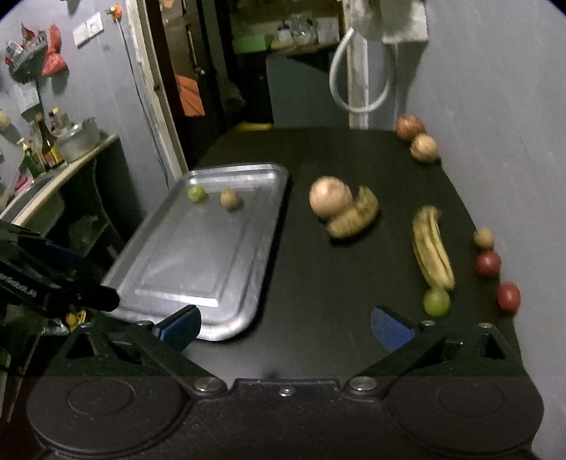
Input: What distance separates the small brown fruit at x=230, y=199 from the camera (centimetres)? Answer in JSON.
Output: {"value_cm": 35.9}
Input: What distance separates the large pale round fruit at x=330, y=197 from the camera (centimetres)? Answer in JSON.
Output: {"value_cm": 29.7}
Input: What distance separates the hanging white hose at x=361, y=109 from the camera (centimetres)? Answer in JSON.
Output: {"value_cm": 66.2}
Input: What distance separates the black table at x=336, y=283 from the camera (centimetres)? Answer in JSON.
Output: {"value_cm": 26.4}
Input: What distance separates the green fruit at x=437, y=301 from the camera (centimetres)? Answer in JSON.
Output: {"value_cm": 20.7}
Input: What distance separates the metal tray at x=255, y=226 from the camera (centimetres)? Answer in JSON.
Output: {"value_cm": 33.9}
